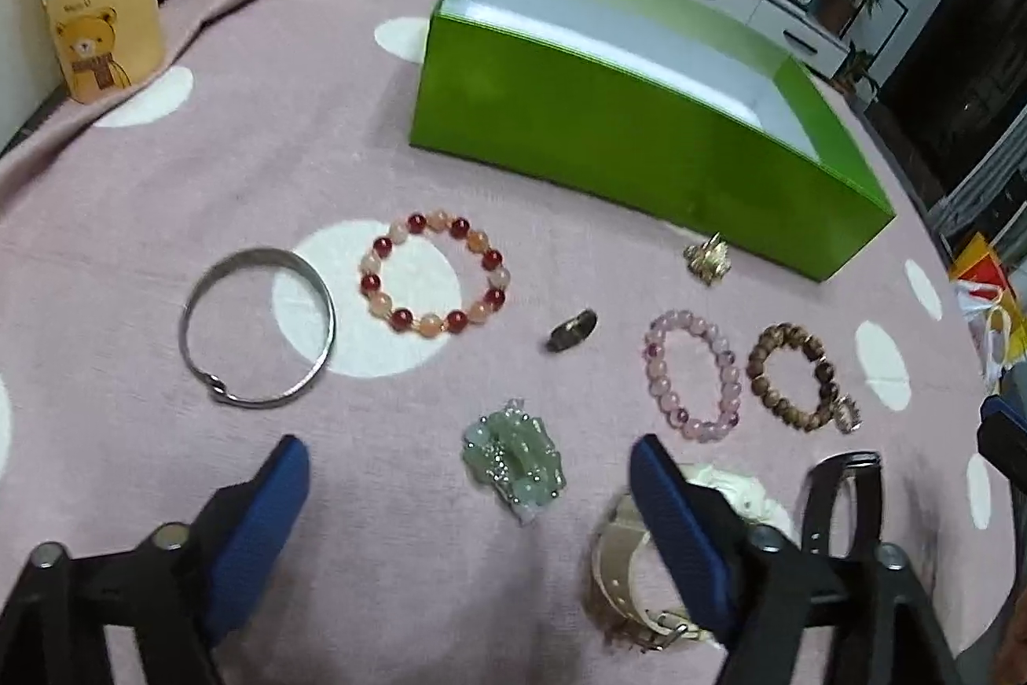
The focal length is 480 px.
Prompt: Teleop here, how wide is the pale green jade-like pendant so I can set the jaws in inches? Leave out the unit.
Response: 1.1

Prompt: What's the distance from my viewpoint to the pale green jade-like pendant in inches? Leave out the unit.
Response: 5.9

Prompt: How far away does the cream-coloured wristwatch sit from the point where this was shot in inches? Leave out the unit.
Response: 4.9

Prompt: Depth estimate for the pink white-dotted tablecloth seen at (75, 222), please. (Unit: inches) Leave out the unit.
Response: 6.4

